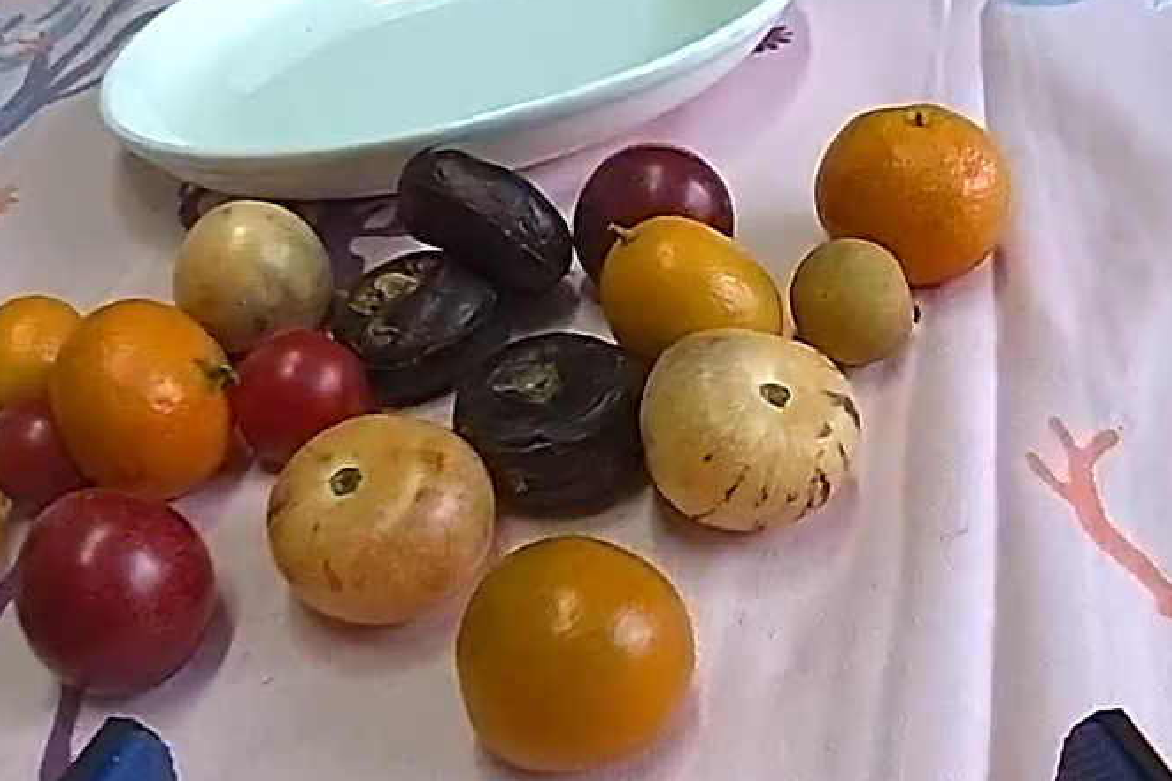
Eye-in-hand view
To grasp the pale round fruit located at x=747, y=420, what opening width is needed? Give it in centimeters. about 4.0 cm
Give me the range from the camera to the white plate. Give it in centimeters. about 39.9 cm
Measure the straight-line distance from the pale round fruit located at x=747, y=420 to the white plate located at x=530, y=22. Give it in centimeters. about 26.2 cm
